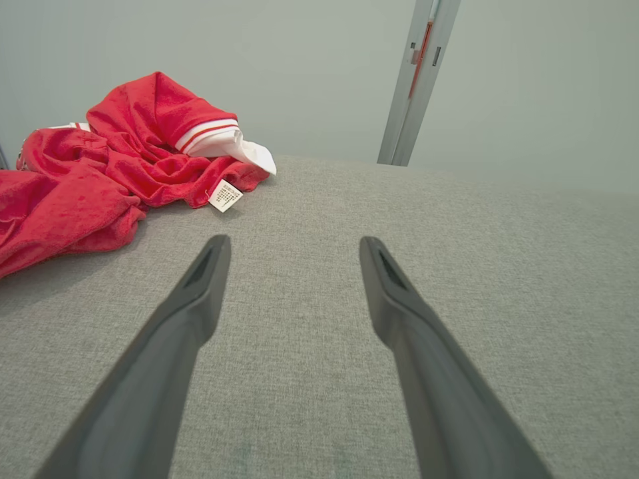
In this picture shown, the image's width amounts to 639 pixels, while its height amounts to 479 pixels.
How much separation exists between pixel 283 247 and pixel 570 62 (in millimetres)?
752

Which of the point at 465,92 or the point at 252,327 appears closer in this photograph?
the point at 252,327

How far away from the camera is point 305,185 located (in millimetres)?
368

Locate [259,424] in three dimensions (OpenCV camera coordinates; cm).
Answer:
(-3.2, 9.7, 17.0)

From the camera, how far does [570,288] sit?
286 mm

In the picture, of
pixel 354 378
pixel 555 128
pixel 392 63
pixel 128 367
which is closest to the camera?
pixel 128 367

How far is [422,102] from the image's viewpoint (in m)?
0.71

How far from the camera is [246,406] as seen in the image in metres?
0.17

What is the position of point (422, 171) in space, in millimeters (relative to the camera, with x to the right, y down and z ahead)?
(142, -96, 465)

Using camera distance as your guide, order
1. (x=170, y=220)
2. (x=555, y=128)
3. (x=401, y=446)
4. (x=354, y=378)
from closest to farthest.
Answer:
(x=401, y=446) → (x=354, y=378) → (x=170, y=220) → (x=555, y=128)

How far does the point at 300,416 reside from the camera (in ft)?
0.58

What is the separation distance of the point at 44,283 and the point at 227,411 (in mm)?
166

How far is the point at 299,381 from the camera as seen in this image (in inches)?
7.46

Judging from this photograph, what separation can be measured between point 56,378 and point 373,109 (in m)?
0.71

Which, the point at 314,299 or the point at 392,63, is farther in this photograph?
the point at 392,63

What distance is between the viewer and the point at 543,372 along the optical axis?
8.62 inches

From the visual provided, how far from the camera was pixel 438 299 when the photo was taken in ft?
0.83

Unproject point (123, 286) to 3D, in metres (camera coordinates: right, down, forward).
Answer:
(-0.141, 0.034, 0.220)

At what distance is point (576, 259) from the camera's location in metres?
0.32

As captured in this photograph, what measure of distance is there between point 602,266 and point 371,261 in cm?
33.2

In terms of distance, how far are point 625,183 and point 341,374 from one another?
0.98m

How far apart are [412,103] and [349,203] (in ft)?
1.55

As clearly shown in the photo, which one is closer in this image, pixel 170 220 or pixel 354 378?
pixel 354 378
